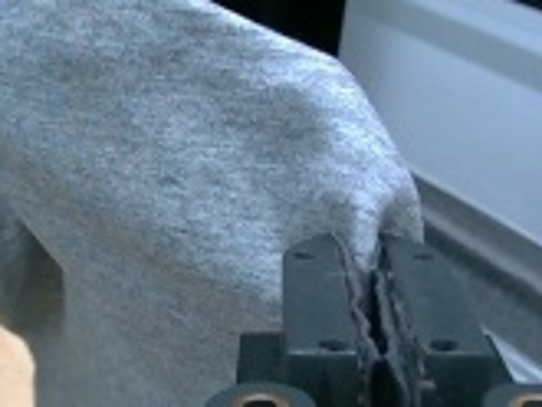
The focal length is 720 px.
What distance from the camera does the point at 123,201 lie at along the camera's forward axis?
12.5 centimetres

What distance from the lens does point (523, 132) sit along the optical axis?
5.004 feet

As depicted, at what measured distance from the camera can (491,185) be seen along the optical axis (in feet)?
5.37

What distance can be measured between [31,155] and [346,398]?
0.09m

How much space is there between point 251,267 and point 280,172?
17 millimetres

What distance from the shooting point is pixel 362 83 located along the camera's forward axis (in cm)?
183.7

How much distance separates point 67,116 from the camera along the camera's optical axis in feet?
0.45

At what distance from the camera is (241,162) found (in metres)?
0.12

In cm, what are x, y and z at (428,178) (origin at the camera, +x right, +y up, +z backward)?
(39.5, 6.0, -177.9)

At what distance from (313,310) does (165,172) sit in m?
0.05

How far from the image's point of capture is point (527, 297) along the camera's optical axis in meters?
1.54

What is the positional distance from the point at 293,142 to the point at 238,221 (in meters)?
0.02

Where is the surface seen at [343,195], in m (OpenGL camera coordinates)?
(0.011, 0.001, -0.111)

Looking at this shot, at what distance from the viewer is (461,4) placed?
5.052 feet

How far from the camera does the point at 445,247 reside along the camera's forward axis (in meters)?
1.68

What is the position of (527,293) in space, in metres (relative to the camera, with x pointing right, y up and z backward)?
(0.566, -0.200, -1.545)

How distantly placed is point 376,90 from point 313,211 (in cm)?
174.3

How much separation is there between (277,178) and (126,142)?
1.21 inches
